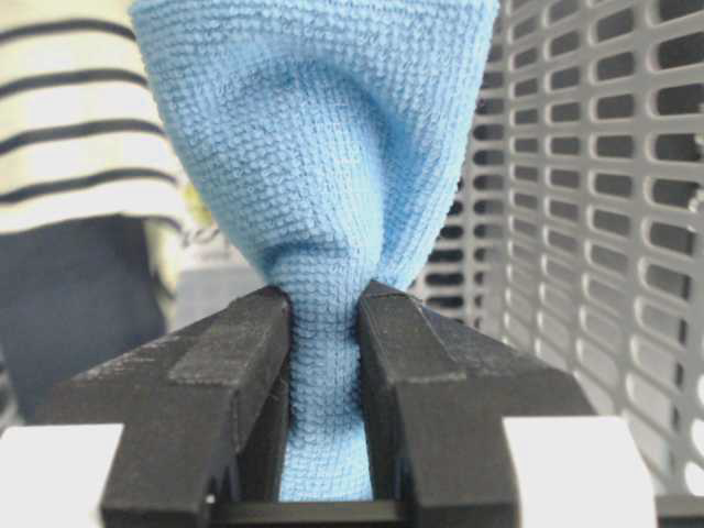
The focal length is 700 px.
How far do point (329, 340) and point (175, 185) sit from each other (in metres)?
0.17

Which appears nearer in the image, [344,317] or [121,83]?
[344,317]

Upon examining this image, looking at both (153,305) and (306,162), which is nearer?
(306,162)

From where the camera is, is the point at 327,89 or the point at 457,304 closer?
the point at 327,89

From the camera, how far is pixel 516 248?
370 mm

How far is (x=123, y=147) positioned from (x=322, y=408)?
156mm

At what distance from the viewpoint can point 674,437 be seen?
24.2 centimetres

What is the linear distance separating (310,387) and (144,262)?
197 mm

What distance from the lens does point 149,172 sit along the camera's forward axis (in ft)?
0.88

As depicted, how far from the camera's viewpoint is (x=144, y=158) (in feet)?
0.88

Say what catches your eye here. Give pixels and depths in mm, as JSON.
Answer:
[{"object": "blue cloth", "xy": [319, 165], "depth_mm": 136}]

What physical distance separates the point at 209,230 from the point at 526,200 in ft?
0.53

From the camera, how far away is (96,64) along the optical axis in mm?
260

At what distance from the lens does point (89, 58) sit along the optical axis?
0.852 ft

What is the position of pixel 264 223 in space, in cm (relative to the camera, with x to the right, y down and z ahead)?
(-1.5, -0.7, 14.1)

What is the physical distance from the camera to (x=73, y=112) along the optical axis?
0.843ft

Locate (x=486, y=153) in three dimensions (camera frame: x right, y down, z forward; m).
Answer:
(0.082, -0.059, 0.389)

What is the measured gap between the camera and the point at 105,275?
313mm
